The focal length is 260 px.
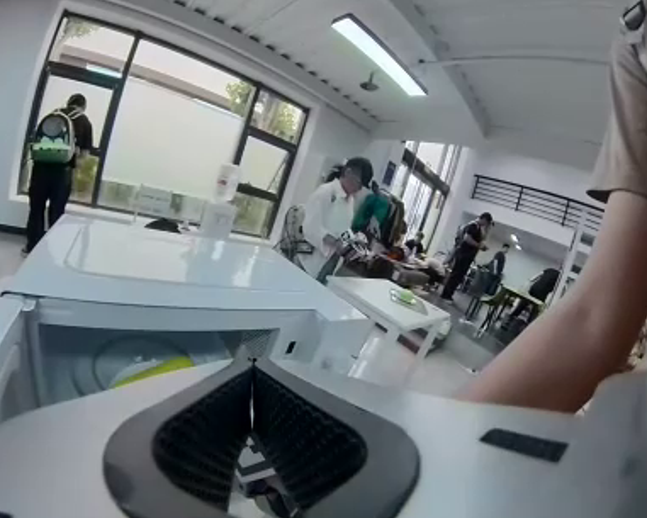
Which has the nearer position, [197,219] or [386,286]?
[386,286]

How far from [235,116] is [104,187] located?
1.907 m

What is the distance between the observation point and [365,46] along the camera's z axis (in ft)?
5.510

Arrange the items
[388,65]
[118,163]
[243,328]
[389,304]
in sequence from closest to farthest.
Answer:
[243,328]
[389,304]
[388,65]
[118,163]

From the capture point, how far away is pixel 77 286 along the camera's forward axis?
168 millimetres

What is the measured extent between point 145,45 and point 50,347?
11.105 feet

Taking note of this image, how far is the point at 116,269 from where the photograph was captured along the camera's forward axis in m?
0.228

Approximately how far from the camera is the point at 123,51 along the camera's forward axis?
5.614 feet

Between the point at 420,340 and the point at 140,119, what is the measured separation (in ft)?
13.899

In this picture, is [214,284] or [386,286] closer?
[214,284]

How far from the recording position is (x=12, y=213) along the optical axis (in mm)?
1349

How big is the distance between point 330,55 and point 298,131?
4.357 ft

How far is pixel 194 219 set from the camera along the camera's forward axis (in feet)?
10.100

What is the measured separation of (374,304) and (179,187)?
2708 millimetres

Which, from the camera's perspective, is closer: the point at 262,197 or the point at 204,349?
the point at 204,349

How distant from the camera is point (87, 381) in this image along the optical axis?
25.9 centimetres

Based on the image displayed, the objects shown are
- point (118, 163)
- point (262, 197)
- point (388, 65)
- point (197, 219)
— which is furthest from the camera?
point (262, 197)

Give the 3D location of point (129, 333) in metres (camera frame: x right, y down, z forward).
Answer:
(-0.352, 0.153, 0.388)

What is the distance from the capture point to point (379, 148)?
4454mm

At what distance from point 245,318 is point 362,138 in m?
4.432

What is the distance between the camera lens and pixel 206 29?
1.956m

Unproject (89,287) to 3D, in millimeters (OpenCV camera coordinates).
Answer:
(-214, 33, 176)

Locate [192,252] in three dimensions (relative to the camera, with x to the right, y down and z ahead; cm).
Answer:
(-21.2, -0.9, 38.4)
